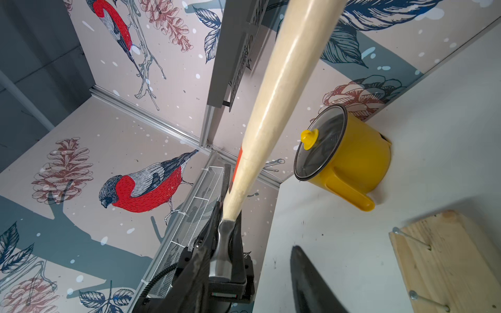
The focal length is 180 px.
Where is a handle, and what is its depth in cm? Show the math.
Pixel: (338, 185)
Opposite edges: (330, 178), (373, 208)
Span in the image = √((373 - 330)² + (208 - 178)²) = 52 px
True span ≈ 9.0 cm
Distance = focal length · true span / span in the image = 180 · 9.0 / 52 = 31.2 cm
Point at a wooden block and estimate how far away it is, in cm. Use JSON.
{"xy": [449, 274], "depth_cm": 17.9}
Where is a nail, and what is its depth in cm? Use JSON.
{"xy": [395, 229], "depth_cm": 22.9}
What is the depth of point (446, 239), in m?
0.193
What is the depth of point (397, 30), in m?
0.350
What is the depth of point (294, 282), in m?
0.076
